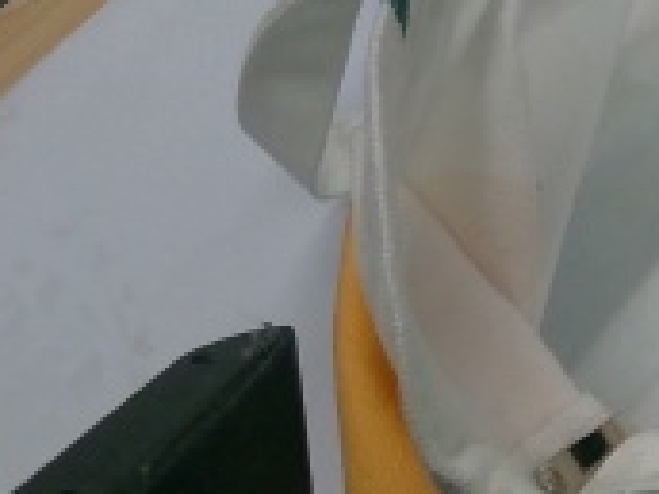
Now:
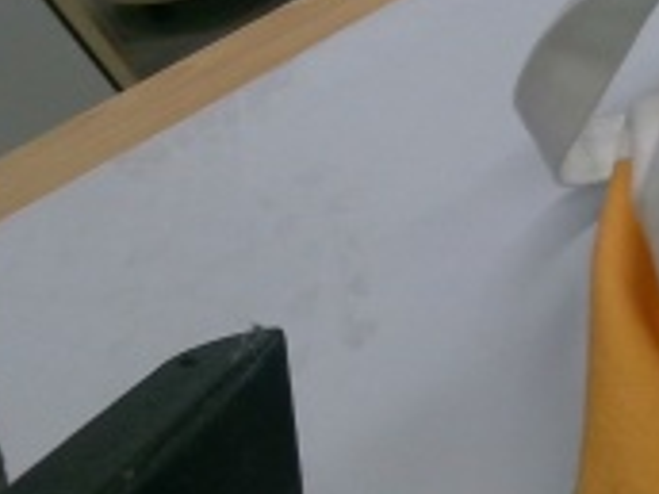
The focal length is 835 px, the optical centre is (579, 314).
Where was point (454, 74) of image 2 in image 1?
[200, 73]
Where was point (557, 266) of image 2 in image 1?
hidden
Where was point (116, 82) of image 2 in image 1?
out of view
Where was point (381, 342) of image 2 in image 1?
hidden
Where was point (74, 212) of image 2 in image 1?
out of view
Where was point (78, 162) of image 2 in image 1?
out of view
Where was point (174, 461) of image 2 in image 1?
on the gripper
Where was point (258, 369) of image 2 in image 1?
on the gripper
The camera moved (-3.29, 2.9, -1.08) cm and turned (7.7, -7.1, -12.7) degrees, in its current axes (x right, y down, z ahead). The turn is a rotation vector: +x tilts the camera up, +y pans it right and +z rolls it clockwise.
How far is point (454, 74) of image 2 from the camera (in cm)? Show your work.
Match in image 1: (200, 73)
Lens distortion: small
Without the rotation = (200, 73) rotated by (-7.7, 7.1, 12.7) degrees = (373, 137)
Disparity in x = 373 − 454 = -81 px
Pixels from centre = 373 − 579 = -206 px
Depth = (focal length × move right − pixels from centre × move ahead) / disparity = (835 × (-3.29) − (-206) × (-1.08)) / (-81) = (-2747.15 − 222.48) / (-81) = -2969.63 / (-81) = 36.7 cm
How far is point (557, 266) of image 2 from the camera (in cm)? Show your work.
Match in image 1: hidden, so can't triangulate
Estimated depth ≈ 28.0 cm
